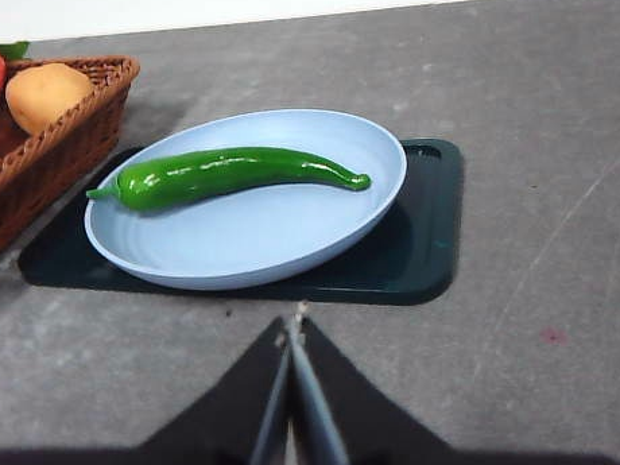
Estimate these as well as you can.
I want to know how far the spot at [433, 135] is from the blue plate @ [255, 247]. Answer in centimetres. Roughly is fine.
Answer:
Roughly 17 centimetres in a straight line.
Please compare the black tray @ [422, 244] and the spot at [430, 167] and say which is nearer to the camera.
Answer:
It looks like the black tray @ [422, 244] is nearer.
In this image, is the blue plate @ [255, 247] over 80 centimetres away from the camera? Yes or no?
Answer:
no
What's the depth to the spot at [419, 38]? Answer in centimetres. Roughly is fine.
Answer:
Estimated at 61 centimetres.
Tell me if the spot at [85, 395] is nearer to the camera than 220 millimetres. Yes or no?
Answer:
no
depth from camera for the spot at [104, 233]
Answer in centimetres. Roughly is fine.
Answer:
36 centimetres or so.
